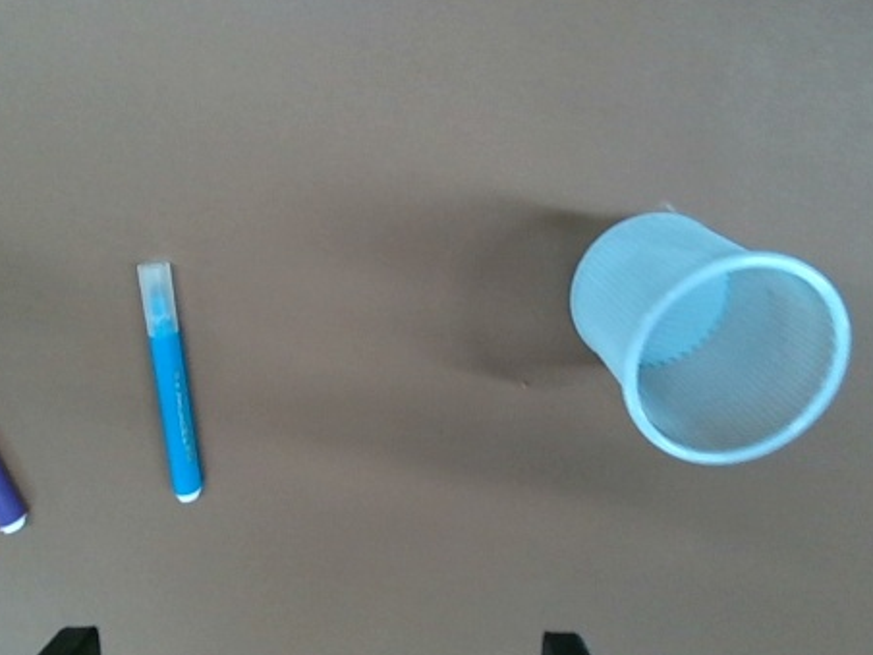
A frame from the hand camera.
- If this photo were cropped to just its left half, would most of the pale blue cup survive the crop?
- No
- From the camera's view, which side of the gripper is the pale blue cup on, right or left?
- Right
